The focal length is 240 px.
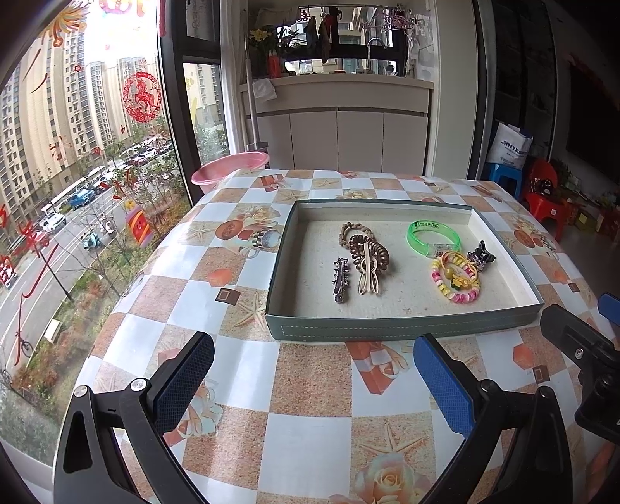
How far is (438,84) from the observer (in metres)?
0.911

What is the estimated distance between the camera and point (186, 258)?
0.292 metres

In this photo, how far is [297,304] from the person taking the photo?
23.7 cm

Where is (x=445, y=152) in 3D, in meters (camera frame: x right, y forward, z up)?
(0.801, 1.171, 0.679)

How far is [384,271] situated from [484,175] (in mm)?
1600

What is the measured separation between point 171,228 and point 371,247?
3.496 feet

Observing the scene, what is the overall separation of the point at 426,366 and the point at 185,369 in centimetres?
9.7

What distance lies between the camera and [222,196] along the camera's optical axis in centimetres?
43.3

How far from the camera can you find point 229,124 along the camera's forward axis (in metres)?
1.273

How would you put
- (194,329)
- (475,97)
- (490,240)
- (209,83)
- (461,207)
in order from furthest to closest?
(209,83)
(475,97)
(461,207)
(490,240)
(194,329)

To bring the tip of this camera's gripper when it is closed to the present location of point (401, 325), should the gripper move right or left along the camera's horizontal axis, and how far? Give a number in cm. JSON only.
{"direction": "right", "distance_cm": 7.2}

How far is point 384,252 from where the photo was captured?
0.255 metres

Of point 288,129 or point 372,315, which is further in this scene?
point 288,129

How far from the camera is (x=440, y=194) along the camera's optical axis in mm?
428

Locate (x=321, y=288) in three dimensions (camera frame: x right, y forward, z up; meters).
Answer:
(0.009, 0.251, -0.025)

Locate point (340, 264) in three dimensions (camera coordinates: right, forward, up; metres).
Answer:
(0.031, 0.266, 0.001)

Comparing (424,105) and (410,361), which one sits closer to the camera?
(410,361)

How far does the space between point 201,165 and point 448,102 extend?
56.30 inches

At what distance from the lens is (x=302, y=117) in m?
1.258

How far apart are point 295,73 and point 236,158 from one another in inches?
38.94

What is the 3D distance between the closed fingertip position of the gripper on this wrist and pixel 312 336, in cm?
7.2

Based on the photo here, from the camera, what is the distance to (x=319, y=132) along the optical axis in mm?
1321

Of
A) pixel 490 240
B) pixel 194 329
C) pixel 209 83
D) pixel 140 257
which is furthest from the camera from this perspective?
pixel 209 83

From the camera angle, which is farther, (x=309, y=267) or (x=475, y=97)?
(x=475, y=97)

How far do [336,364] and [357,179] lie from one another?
409 millimetres

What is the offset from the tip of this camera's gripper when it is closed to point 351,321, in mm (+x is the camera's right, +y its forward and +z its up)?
(30, 48, -9)

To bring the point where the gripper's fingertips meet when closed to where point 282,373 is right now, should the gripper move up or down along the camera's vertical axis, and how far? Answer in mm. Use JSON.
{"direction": "down", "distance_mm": 55}
